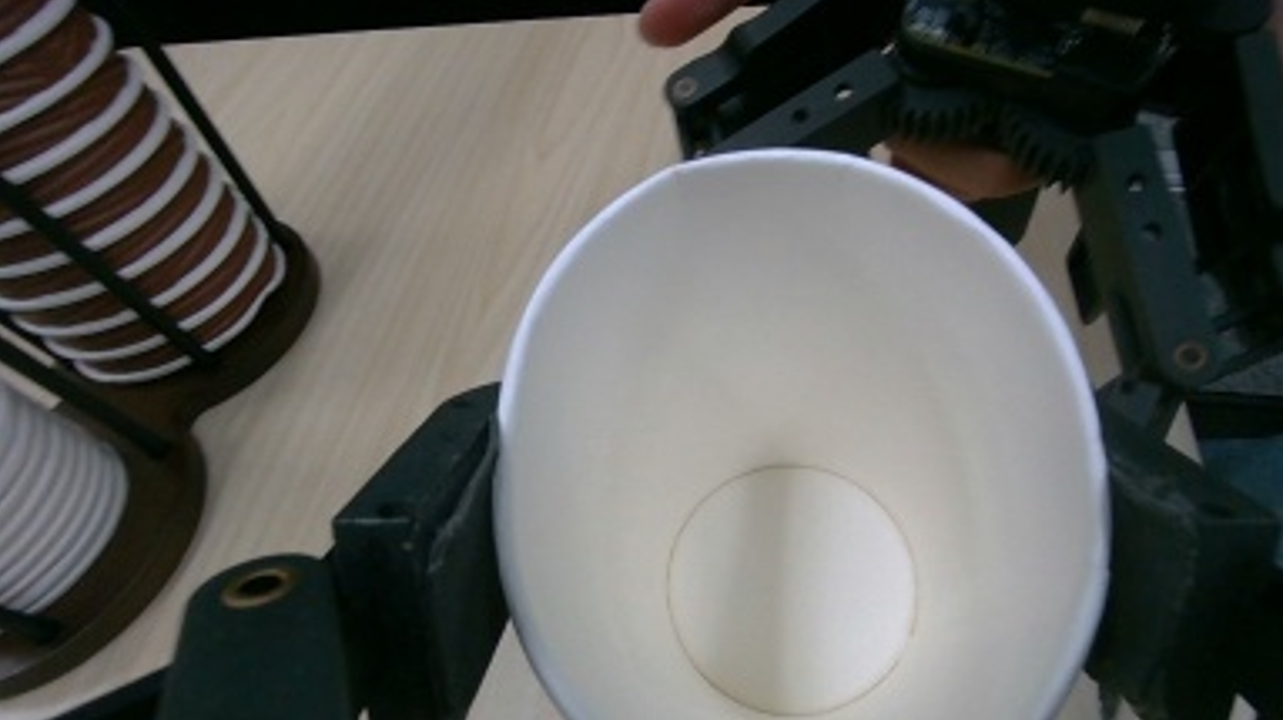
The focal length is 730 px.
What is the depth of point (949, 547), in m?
0.097
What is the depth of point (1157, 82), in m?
0.140
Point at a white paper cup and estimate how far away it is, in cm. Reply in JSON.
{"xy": [802, 467], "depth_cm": 13.0}
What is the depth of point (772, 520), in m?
0.129
